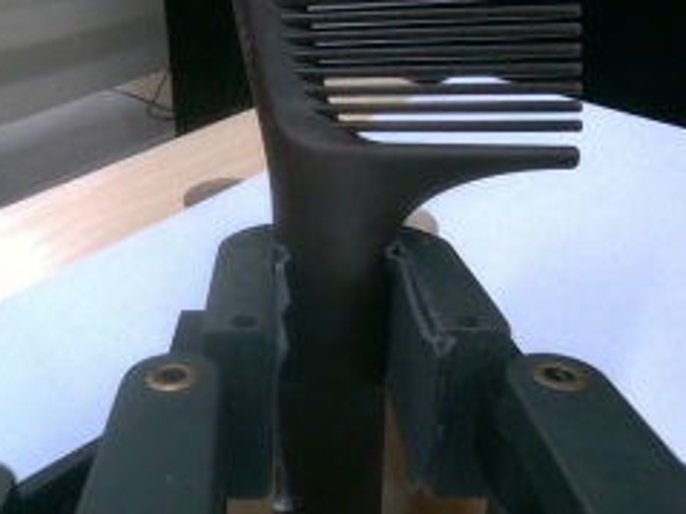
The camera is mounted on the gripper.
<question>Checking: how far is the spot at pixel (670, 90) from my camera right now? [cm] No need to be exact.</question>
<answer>Looks like 73cm.</answer>
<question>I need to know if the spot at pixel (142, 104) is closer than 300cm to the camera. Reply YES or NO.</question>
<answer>YES</answer>
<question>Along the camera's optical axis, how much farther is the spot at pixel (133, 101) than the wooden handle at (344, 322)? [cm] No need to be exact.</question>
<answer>This photo doesn't show any wooden handle.</answer>
